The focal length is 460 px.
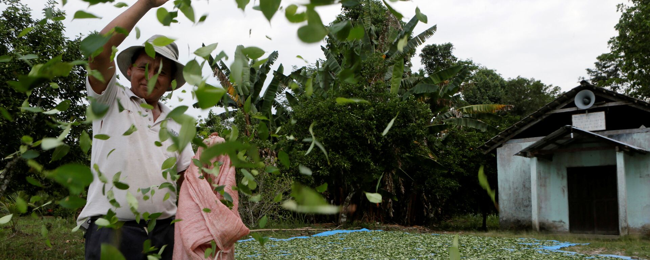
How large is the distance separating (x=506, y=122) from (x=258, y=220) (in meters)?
10.9

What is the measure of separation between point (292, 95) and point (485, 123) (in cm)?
469

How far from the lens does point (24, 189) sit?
16.4ft

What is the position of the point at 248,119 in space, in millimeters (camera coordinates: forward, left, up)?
(9750, 1614, 225)

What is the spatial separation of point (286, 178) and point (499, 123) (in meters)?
8.42

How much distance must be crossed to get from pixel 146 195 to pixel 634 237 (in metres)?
9.14

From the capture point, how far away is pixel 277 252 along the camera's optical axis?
17.7 ft

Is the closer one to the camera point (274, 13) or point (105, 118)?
point (274, 13)

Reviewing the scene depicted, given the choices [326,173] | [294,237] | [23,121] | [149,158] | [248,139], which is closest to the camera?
[248,139]

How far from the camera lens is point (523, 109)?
19.5 metres

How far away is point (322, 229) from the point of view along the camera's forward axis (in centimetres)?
843

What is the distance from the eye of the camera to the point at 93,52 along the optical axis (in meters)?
0.66

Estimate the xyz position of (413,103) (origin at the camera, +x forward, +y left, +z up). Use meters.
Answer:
(9.14, -1.75, 0.53)

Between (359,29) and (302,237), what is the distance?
6682 millimetres

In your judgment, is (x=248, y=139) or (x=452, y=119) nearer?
(x=248, y=139)

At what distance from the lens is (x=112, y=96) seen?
126 centimetres

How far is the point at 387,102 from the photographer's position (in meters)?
9.06

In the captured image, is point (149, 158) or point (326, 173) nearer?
point (149, 158)

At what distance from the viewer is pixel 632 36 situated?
12594 mm

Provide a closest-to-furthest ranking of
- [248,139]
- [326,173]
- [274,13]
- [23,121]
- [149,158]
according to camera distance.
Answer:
[274,13] < [248,139] < [149,158] < [23,121] < [326,173]

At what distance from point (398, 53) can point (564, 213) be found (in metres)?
4.61

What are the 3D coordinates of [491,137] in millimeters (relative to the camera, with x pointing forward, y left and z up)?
(13414, -4850, -212)

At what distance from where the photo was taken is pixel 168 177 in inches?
52.2
